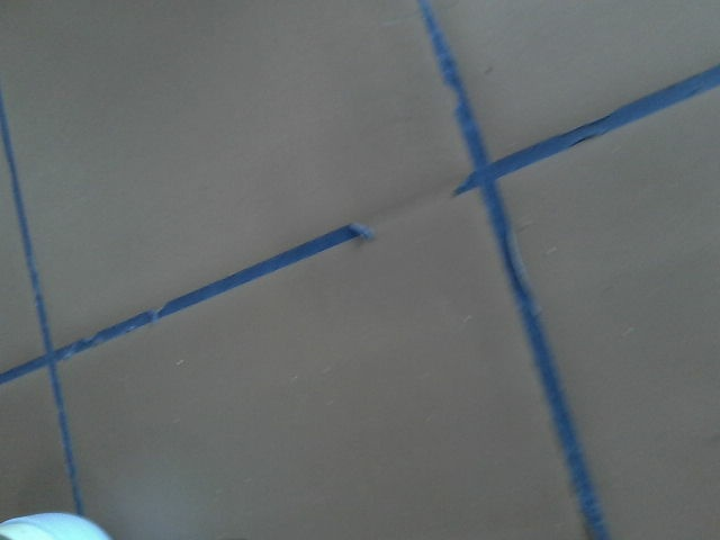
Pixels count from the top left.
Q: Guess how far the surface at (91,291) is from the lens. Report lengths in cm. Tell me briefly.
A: The surface at (91,291) appears at a camera distance of 43.5cm.
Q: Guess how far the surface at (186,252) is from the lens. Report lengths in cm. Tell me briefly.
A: The surface at (186,252) appears at a camera distance of 39.6cm.
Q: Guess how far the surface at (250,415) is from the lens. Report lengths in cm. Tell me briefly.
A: The surface at (250,415) appears at a camera distance of 36.9cm.
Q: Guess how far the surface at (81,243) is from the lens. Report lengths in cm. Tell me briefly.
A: The surface at (81,243) appears at a camera distance of 44.1cm.
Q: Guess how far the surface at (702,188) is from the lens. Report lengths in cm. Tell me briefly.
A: The surface at (702,188) appears at a camera distance of 26.3cm.
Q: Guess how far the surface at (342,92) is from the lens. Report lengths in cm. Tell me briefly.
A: The surface at (342,92) appears at a camera distance of 34.7cm.
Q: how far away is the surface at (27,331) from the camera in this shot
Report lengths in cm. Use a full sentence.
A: The distance between the camera and the surface at (27,331) comes out to 46.6cm.
